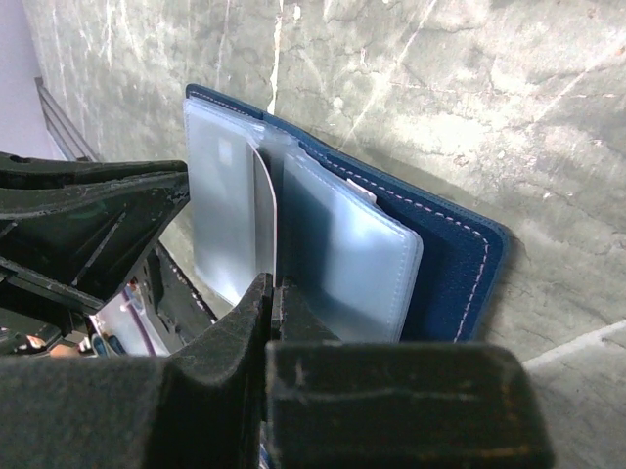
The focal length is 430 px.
> Determine whether point 462,221 is positioned at a distance of less than 70mm from the camera.
No.
> How far away does point 341,129 sit from the point where this was shot, in millimetres? Number only.
132
> depth of point 69,249 relative to point 354,217, how much more
I need it in millimetres. Number only.
70
> Is point 288,272 farther from the camera than point 320,213, or is it the other way around?
point 288,272
> Give me the depth of point 559,43. I need it in millimetres. Number only.
80
> Distance, point 354,217 to point 320,213, in millimetres? Number only.
16
> How much is the distance from point 288,272 to point 341,129, in millimetres? Number only.
60
